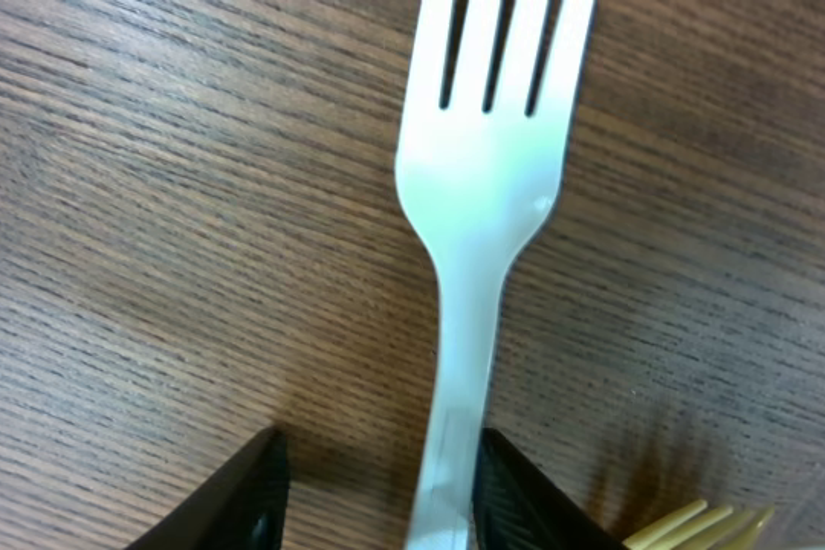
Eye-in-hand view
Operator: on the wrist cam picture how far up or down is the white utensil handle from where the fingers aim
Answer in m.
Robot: 0.030 m up.
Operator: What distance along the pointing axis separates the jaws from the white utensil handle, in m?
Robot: 0.010 m.
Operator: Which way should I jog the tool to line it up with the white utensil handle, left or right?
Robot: Right.
